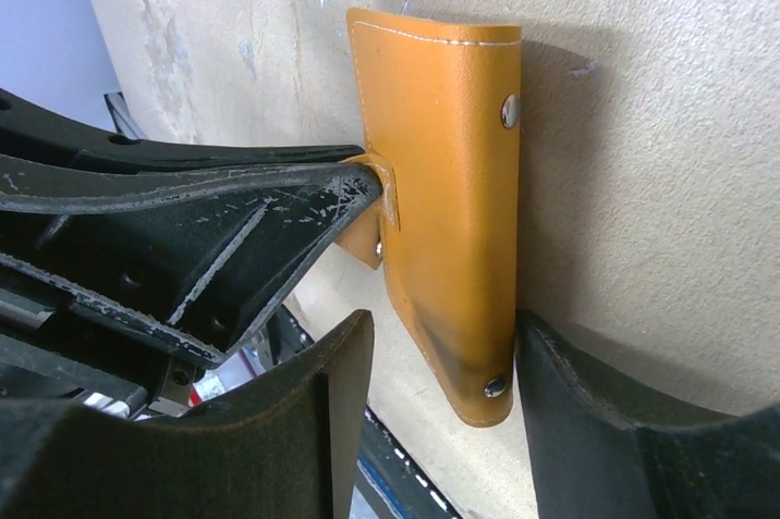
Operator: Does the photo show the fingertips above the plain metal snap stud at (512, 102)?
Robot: No.
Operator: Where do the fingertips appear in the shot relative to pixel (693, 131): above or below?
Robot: Below.
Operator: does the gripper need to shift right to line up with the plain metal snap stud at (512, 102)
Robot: Yes.
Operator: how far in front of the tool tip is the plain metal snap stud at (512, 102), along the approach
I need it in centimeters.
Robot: 0.7
